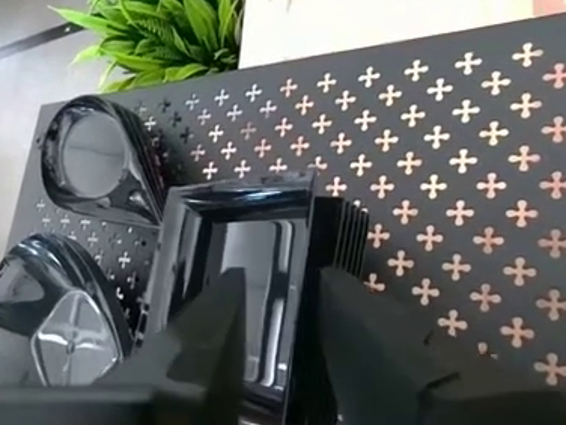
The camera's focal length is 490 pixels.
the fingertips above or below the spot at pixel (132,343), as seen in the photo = above
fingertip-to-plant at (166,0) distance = 203mm
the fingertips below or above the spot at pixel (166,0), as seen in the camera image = below
